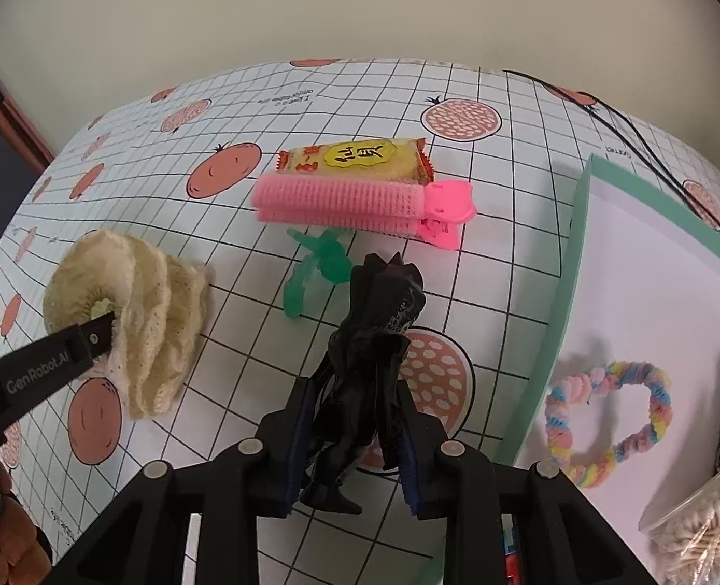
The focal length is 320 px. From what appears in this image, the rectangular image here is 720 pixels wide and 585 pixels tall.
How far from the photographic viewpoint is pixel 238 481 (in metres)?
0.06

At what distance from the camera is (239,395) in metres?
0.14

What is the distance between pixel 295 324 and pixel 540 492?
0.13m

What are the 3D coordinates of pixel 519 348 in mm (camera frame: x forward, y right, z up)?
(135, 75, -26)

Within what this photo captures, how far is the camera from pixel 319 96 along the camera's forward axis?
0.27 m

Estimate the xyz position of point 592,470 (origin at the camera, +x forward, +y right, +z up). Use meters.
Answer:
(0.092, 0.100, -0.074)

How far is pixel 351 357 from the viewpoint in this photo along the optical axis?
0.11 m

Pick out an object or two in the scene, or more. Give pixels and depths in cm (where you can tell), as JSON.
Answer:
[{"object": "rainbow scrunchie", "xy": [606, 421], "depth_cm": 10.6}, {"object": "black cable", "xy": [636, 131]}, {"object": "yellow snack packet", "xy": [357, 159], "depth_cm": 16.9}, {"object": "green clip", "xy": [324, 267], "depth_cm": 16.4}, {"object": "green-rimmed tray", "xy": [554, 333]}, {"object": "pink hair roller", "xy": [352, 201], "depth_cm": 14.5}]

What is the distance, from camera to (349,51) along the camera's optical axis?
0.30 metres

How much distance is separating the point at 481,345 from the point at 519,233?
0.07 metres

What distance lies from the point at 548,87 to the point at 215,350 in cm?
37.9

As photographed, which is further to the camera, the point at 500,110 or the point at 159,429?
the point at 500,110

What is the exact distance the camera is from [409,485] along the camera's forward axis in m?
0.07

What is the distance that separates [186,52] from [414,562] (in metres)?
0.66

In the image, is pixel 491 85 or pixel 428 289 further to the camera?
pixel 491 85

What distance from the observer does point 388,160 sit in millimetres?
166

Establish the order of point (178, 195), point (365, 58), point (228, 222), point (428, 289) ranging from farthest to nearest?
point (365, 58) > point (178, 195) > point (228, 222) > point (428, 289)

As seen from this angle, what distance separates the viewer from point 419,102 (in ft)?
0.78
